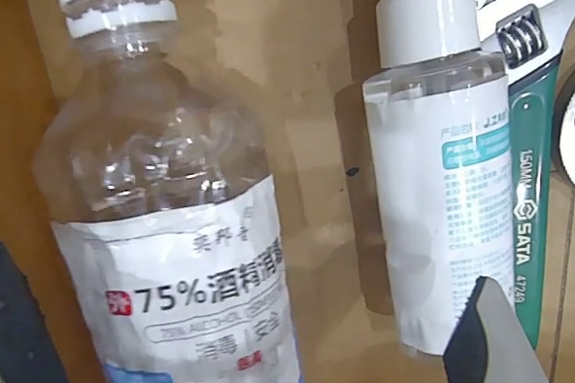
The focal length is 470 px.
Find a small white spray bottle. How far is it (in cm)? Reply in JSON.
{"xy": [438, 103], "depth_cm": 13.7}
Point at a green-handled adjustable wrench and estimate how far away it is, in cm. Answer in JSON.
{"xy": [524, 20], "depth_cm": 14.8}
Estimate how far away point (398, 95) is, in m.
0.14
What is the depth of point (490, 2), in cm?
14.7
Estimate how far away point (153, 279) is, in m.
0.13
